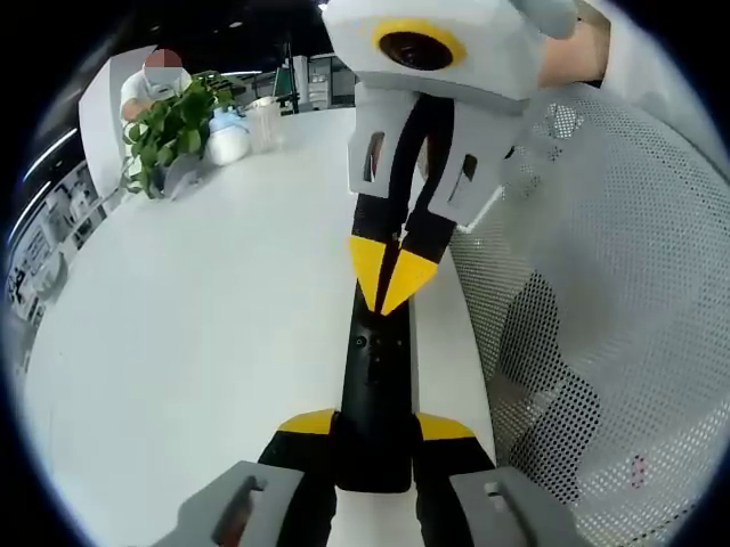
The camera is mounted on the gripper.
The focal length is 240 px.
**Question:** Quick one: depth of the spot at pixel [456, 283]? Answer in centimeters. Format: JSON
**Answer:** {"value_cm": 19}

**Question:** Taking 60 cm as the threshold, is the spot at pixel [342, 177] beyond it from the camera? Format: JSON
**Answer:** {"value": false}

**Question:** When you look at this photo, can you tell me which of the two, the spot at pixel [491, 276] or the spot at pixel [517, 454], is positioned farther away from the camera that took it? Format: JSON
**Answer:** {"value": "spot at pixel [491, 276]"}

